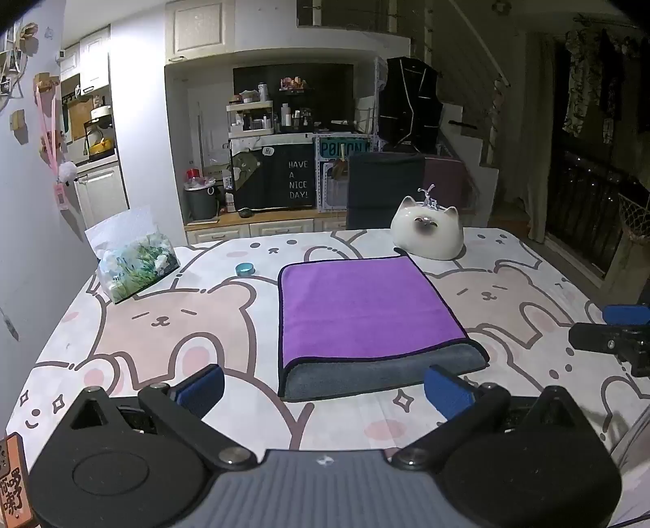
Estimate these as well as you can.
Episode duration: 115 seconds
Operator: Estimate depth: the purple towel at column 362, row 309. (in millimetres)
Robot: 510 mm.
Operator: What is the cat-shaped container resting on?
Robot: It is resting on the table covered with a cartoon-print tablecloth.
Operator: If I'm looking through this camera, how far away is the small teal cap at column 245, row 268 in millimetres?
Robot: 614 mm.
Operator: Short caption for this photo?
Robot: Gripper facing a cloth on a table
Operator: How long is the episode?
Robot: The episode is 115 seconds long.
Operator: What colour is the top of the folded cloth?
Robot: The top of the folded cloth is purple.
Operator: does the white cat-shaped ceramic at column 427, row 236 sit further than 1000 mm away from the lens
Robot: No.
